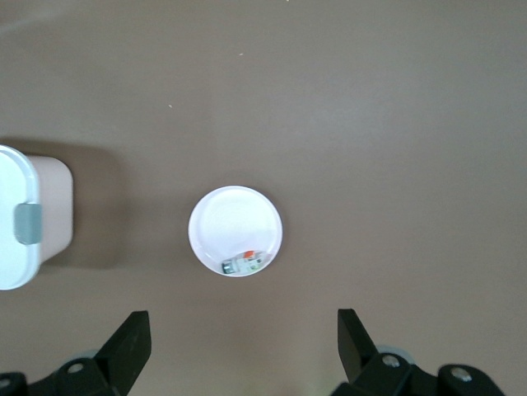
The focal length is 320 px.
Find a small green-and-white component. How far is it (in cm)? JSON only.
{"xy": [244, 263], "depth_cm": 62.1}
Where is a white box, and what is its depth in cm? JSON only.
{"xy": [16, 219], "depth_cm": 48.8}
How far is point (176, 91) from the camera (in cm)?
61.2
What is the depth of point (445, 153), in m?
0.61
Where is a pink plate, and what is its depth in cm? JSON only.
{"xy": [235, 219], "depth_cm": 64.0}
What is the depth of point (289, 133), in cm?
61.5
